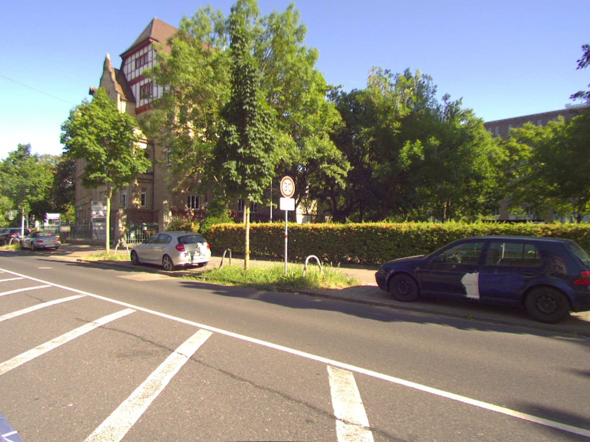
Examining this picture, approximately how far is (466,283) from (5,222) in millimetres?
67615

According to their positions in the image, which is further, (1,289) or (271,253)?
(271,253)

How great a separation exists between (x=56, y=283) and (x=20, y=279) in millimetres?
1434

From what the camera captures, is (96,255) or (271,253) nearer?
(271,253)

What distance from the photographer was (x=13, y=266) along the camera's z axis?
46.3 feet

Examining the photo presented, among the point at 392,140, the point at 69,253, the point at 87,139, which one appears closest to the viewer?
the point at 87,139

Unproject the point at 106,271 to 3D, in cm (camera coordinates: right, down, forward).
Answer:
(-723, 188, 1364)

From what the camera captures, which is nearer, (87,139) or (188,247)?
(188,247)

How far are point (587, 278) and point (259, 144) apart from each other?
8.36 m

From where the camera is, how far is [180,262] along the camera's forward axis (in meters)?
13.0

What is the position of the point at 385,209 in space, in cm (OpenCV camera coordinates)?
(850, -112, 3539)

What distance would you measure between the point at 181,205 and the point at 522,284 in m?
29.8

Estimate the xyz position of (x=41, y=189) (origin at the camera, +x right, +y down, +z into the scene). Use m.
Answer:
(-19.30, -2.35, 26.80)

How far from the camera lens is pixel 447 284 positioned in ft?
24.5

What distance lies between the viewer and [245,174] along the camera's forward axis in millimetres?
11414

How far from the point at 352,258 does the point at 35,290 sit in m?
10.7

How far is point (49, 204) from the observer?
64540 mm

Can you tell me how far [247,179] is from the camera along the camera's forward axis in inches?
470

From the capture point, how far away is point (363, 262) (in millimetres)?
14101

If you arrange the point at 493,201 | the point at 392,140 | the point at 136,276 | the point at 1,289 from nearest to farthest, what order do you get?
the point at 1,289 → the point at 136,276 → the point at 392,140 → the point at 493,201

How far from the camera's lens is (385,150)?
90.4 ft

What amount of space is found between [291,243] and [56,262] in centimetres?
1197

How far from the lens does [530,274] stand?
670 centimetres
